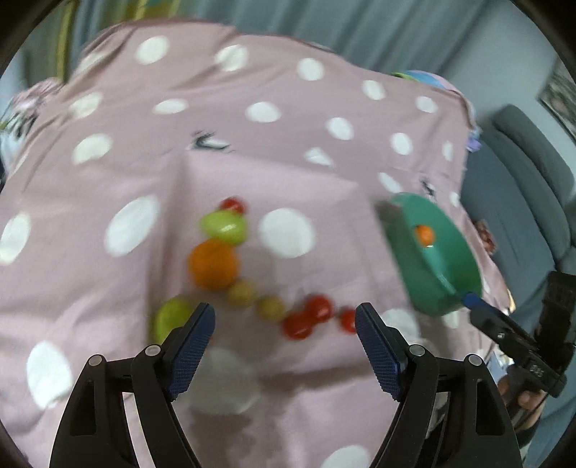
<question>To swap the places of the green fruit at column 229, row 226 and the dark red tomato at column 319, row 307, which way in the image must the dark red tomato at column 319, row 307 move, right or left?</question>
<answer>Left</answer>
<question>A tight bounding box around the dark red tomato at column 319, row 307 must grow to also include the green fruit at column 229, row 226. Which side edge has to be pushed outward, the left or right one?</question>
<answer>Left</answer>
